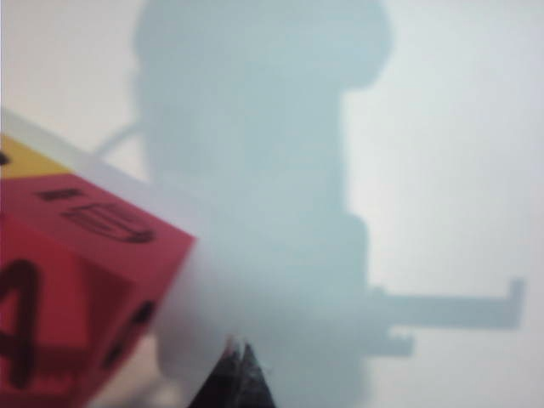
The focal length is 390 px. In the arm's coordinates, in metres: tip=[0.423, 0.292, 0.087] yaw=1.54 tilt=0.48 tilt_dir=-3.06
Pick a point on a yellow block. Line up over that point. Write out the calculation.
Yellow block: pixel (27, 163)
Spot straight below the gripper: (260, 297)
Offset right in the image ≈ -0.073 m
Offset up in the image ≈ 0.047 m
Image right, in the arm's axes = (cos(yaw), sin(yaw)) = (cos(1.54), sin(1.54)) = (0.031, 1.000)
Image up, in the arm's axes = (-sin(yaw), cos(yaw)) = (-1.000, 0.031)
Move = offset right × image right + offset up × image up = -0.073 × (0.031, 1.000) + 0.047 × (-1.000, 0.031) = (-0.049, -0.072) m
Target = tip + move = (0.423, 0.292) + (-0.049, -0.072) = (0.374, 0.220) m
Distance to move = √((-0.049)² + (-0.072)²) = 0.087 m
Lined up already (within 0.02 m)? 0.087 ≥ 0.02, so no
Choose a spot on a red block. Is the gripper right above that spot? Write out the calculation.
Red block: pixel (89, 263)
Spot straight below the gripper: (260, 297)
Offset right in the image ≈ -0.034 m
Offset up in the image ≈ 0.023 m
Image right, in the arm's axes = (cos(yaw), sin(yaw)) = (cos(1.54), sin(1.54)) = (0.031, 1.000)
Image up, in the arm's axes = (-sin(yaw), cos(yaw)) = (-1.000, 0.031)
Move = offset right × image right + offset up × image up = -0.034 × (0.031, 1.000) + 0.023 × (-1.000, 0.031) = (-0.024, -0.033) m
Target = tip + move = (0.423, 0.292) + (-0.024, -0.033) = (0.399, 0.259) m
Distance to move = √((-0.024)² + (-0.033)²) = 0.041 m
Lined up (within 0.02 m)? 0.041 ≥ 0.02, so no
